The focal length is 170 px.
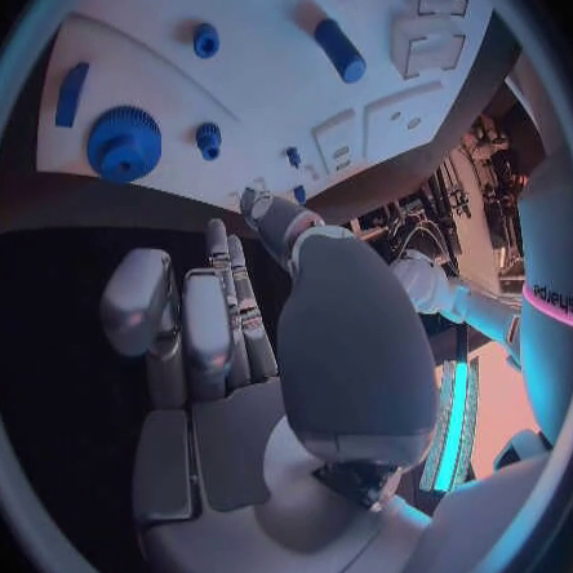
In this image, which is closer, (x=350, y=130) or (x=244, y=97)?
(x=244, y=97)

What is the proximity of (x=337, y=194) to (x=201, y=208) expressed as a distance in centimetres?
29.3

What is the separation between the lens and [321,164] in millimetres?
237

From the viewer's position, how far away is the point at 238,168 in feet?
0.601

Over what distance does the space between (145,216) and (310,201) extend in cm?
31.7

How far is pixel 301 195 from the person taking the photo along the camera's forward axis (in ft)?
0.952

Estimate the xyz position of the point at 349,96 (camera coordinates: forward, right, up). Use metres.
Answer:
(0.125, 0.063, 0.149)

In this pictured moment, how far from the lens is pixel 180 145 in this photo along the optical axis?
0.378 ft

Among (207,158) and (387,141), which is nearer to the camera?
(207,158)

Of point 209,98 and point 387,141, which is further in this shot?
point 387,141

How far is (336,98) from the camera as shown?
125mm

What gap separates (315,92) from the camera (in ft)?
0.372

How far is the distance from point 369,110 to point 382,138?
76 mm

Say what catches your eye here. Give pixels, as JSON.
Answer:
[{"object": "pink band", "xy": [555, 314]}]

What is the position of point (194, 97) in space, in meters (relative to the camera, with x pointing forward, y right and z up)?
(0.082, -0.063, 0.106)

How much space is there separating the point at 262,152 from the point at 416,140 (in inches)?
10.79

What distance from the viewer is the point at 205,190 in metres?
0.194

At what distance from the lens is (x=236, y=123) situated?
0.122m
